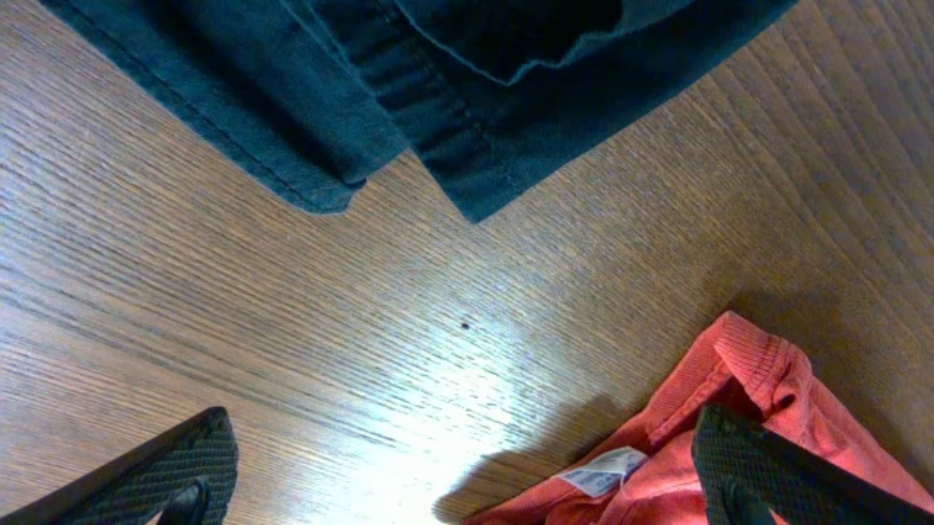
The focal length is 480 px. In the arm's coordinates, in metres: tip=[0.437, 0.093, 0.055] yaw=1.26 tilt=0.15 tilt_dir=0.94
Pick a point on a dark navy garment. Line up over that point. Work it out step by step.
Dark navy garment: pixel (318, 85)
Spot straight below the gripper: (436, 273)
Gap right in the image ≈ -0.024 m
Gap up in the image ≈ 0.062 m
Image right, in the arm's axes = (cos(yaw), sin(yaw)) = (cos(1.26), sin(1.26)) = (0.306, 0.952)
Image up, in the arm's axes = (-sin(yaw), cos(yaw)) = (-0.952, 0.306)
Move = gap right · image right + gap up · image up = -0.024 · (0.306, 0.952) + 0.062 · (-0.952, 0.306) = (-0.066, -0.004) m
New position = tip + move = (0.437, 0.093) + (-0.066, -0.004) = (0.371, 0.089) m
Length of the move = √((-0.066)² + (-0.004)²) = 0.066 m
Lined up already (within 0.02 m)? 0.066 ≥ 0.02, so no
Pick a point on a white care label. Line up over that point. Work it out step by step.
White care label: pixel (604, 473)
Spot straight below the gripper: (436, 273)
Gap right in the image ≈ 0.067 m
Gap up in the image ≈ -0.095 m
Image right, in the arm's axes = (cos(yaw), sin(yaw)) = (cos(1.26), sin(1.26)) = (0.306, 0.952)
Image up, in the arm's axes = (-sin(yaw), cos(yaw)) = (-0.952, 0.306)
Move = gap right · image right + gap up · image up = 0.067 · (0.306, 0.952) + (-0.095) · (-0.952, 0.306) = (0.111, 0.035) m
New position = tip + move = (0.437, 0.093) + (0.111, 0.035) = (0.548, 0.128) m
Length of the move = √(0.111² + 0.035²) = 0.116 m
Lined up already (within 0.02 m)? 0.116 ≥ 0.02, so no
